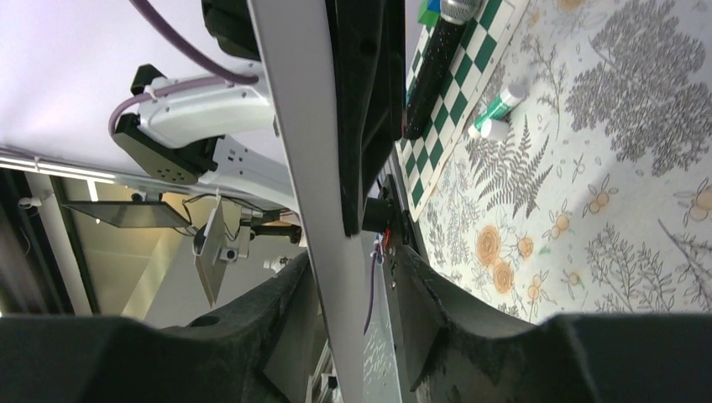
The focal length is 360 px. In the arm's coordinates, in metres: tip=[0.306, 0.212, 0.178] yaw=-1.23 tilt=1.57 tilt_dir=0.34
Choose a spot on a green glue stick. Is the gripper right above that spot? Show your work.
Green glue stick: at (512, 94)
Spot straight below the gripper: (683, 299)
Gap right in the picture ≈ -0.024 m
Gap up in the picture ≈ 0.216 m
Picture right, in the arm's axes = (cos(yaw), sin(yaw)) = (cos(-1.23), sin(-1.23)) = (0.334, -0.942)
Picture up, in the arm's axes = (-sin(yaw), cos(yaw)) = (0.942, 0.334)
Move = gap right * picture right + gap up * picture up = -0.024 * (0.334, -0.942) + 0.216 * (0.942, 0.334) = (0.195, 0.095) m
New position = tip + move = (0.306, 0.212) + (0.195, 0.095) = (0.501, 0.307) m
Distance to move = sqrt(0.195^2 + 0.095^2) = 0.217 m
Lined up (within 0.02 m)? 0.217 >= 0.02, so no
